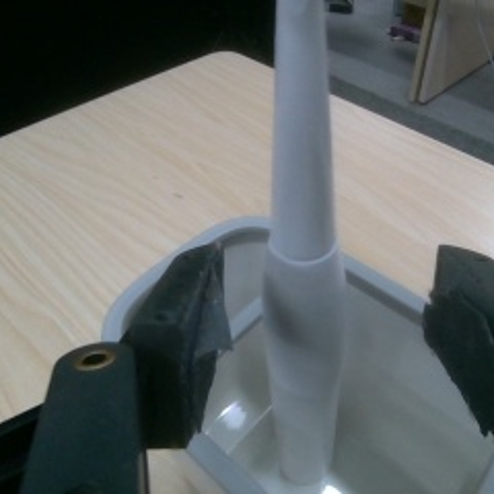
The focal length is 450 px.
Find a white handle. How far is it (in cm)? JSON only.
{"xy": [301, 256], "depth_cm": 10.1}
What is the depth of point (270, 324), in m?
0.125
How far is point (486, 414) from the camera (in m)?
0.080
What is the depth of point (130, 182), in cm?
35.9
